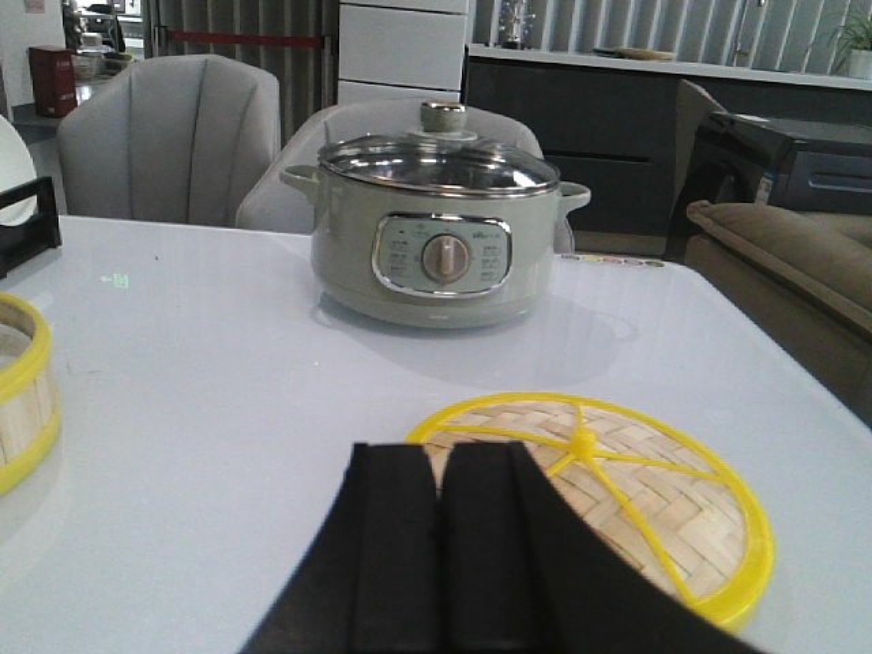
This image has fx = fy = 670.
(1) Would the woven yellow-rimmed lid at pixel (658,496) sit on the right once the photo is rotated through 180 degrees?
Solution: no
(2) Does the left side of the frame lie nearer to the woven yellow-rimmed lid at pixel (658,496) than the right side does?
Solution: no
